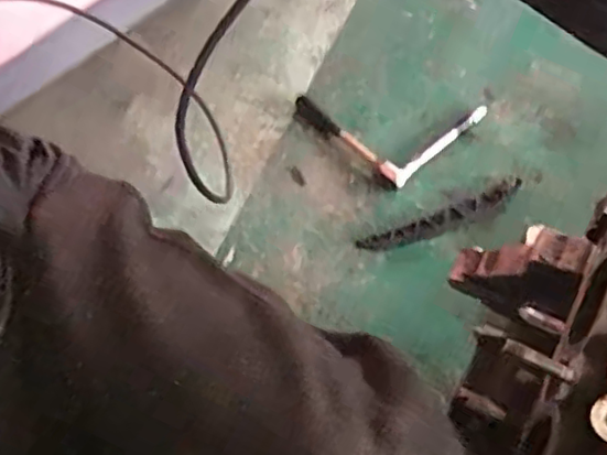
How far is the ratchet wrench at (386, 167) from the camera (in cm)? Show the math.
Edges: (295, 106), (486, 115)
Real size across the view ≈ 26.0 cm
Size in the image = √((486 - 295)² + (115 - 106)²) = 191 px
Focal length ≈ 720 px
Distance from the camera = focal length × real size / size in the image = 720 × 26.0 / 191 = 98.0 cm
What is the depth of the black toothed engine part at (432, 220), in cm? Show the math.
Edges: (356, 248), (522, 179)
Real size across the view ≈ 22.8 cm
Size in the image = √((522 - 356)² + (248 - 179)²) = 180 px
Distance from the camera = focal length × real size / size in the image = 720 × 22.8 / 180 = 91.2 cm
